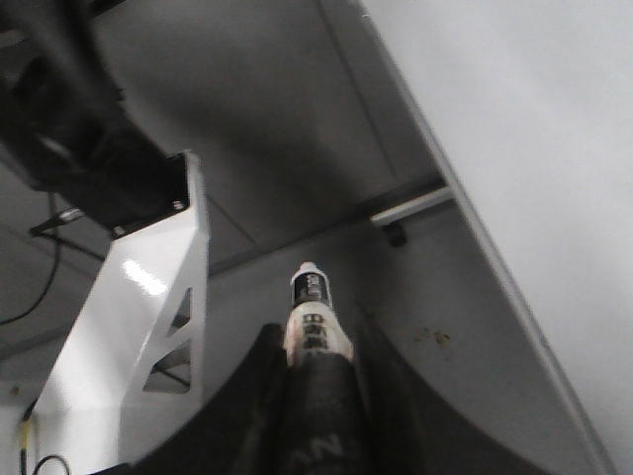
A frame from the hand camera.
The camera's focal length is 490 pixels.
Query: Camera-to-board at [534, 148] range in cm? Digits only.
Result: 38.4
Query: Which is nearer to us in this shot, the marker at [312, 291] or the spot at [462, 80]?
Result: marker at [312, 291]
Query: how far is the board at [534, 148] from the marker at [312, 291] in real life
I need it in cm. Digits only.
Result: 31.5
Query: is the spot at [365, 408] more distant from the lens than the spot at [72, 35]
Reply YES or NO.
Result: NO
